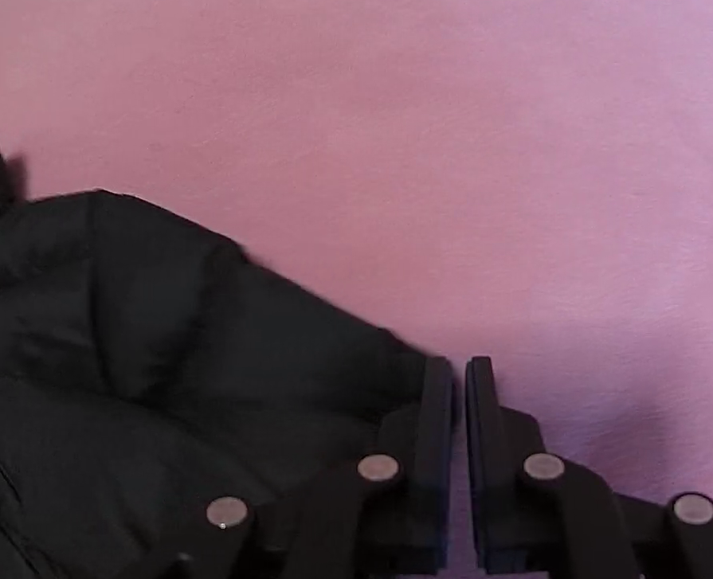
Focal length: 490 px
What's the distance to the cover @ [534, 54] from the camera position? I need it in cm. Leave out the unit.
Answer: 15.3
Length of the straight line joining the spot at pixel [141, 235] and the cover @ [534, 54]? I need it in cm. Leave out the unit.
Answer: 14.9
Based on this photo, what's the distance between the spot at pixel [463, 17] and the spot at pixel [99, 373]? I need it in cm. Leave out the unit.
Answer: 18.2
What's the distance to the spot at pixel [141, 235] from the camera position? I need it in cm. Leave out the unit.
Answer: 14.5
